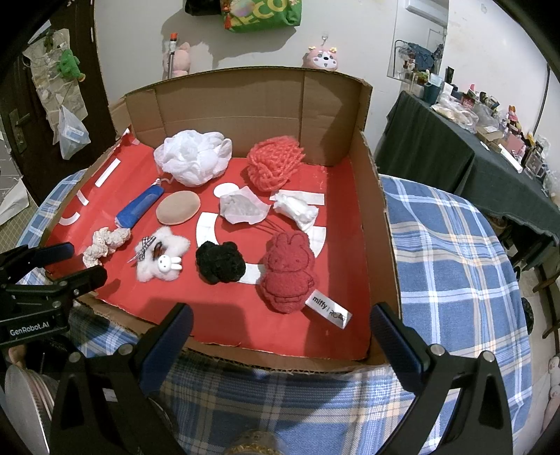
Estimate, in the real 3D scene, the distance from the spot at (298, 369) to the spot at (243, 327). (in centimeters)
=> 6.4 centimeters
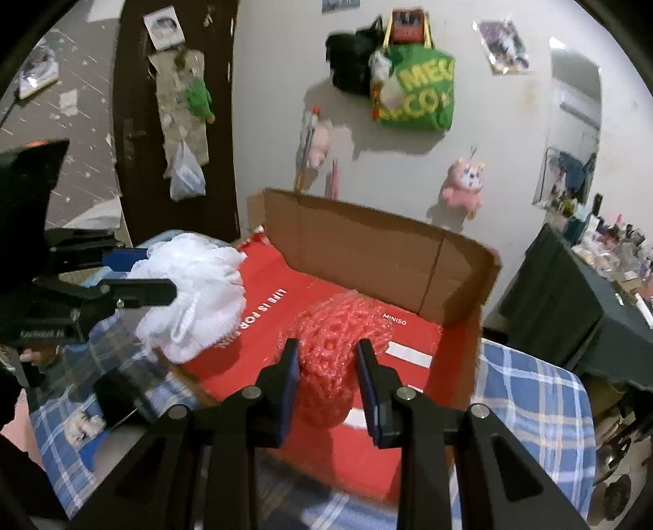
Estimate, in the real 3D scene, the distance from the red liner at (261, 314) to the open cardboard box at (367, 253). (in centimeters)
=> 17.0 centimeters
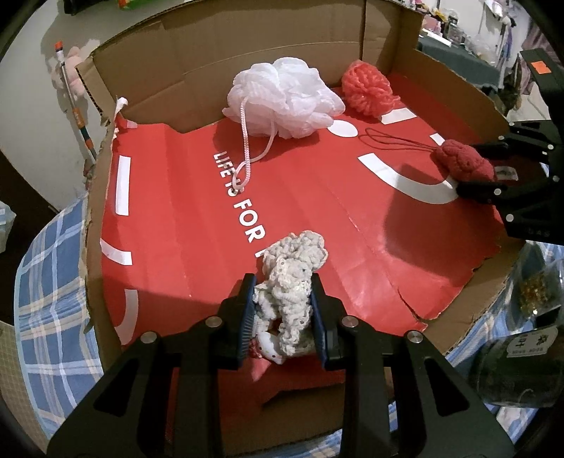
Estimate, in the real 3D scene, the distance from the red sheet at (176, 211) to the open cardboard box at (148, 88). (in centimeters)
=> 12.6 centimeters
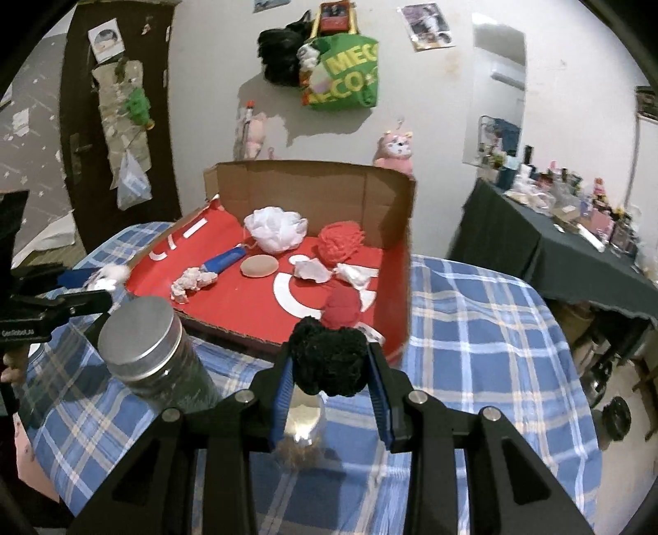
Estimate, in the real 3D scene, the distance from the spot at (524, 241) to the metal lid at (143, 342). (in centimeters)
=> 85.5 centimeters
